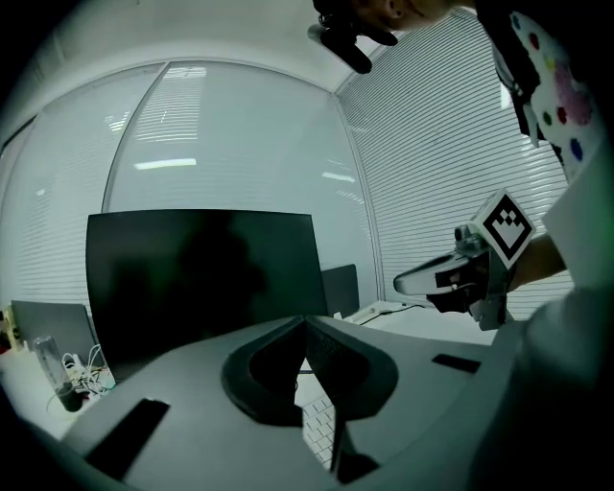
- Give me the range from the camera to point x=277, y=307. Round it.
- 37 cm
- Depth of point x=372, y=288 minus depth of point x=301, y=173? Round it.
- 15 cm
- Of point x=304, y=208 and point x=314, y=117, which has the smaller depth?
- point x=304, y=208
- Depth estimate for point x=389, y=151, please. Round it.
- 72 cm
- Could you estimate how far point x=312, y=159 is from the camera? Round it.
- 71 cm
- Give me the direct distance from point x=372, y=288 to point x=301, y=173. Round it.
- 77 cm
